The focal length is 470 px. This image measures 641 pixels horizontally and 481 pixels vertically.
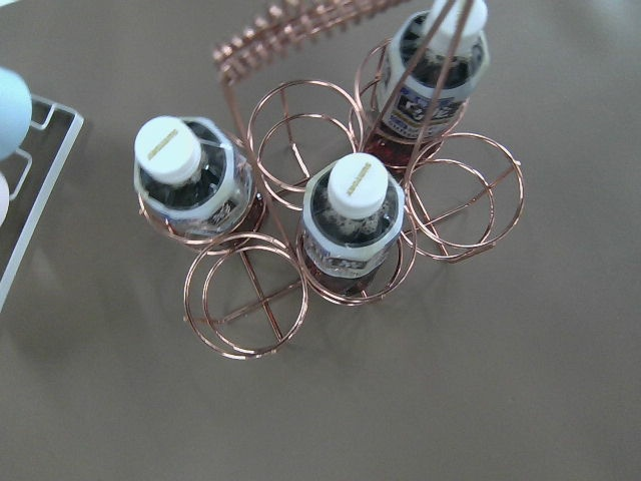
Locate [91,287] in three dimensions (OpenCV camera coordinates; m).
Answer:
(-0.219, 0.042, 0.445)

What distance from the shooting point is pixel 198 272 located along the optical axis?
447 millimetres

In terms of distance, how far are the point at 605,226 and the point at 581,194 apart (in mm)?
38

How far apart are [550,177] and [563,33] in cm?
16.0

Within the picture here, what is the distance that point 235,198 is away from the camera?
30.1cm

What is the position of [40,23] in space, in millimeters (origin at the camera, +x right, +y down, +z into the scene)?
(-299, -234, 494)

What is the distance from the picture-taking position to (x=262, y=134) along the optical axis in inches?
18.54

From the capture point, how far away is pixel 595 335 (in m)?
0.433

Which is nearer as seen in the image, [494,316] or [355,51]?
[494,316]

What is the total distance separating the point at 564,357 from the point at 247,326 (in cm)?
29.5

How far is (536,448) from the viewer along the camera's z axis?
416 millimetres

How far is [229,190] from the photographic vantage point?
28.5 centimetres

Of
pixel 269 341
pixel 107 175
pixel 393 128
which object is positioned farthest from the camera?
pixel 107 175

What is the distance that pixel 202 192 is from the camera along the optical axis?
27.4 centimetres

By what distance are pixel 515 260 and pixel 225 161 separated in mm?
303

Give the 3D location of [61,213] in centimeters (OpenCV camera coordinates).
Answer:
(-25.5, -2.9, 45.8)

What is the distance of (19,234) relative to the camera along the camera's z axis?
0.449 m

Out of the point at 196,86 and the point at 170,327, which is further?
the point at 196,86

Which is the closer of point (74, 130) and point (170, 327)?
point (170, 327)

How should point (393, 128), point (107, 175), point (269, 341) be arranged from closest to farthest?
point (393, 128)
point (269, 341)
point (107, 175)

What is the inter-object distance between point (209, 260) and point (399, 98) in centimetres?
24.0

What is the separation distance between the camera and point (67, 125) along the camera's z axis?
1.539ft
